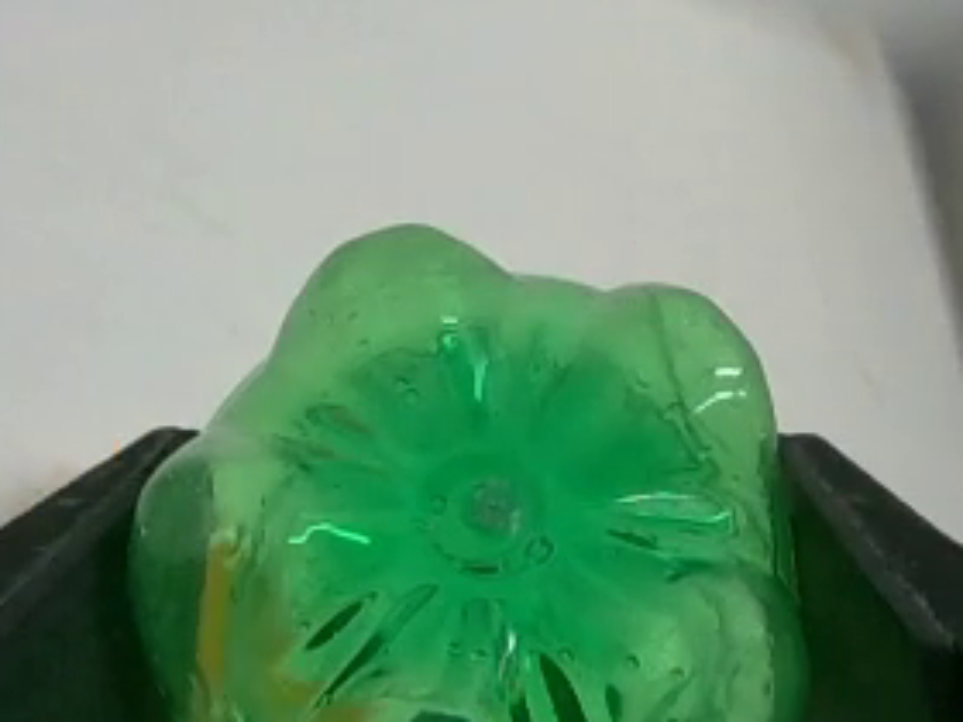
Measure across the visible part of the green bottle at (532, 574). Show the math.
True size ≈ 5.9 cm
Endpoints: (144, 625), (788, 541)
Size in the image = √((788 - 144)² + (625 - 541)²) = 649 px
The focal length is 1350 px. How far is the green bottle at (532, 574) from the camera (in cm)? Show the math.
Distance = focal length × true size / size in the image = 1350 × 5.9 / 649 = 12.3 cm
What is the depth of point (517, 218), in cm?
69.3
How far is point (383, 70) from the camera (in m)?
0.675
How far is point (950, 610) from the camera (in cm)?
9.2
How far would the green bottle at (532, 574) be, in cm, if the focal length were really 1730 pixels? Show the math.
Distance = focal length × true size / size in the image = 1730 × 5.9 / 649 = 15.7 cm
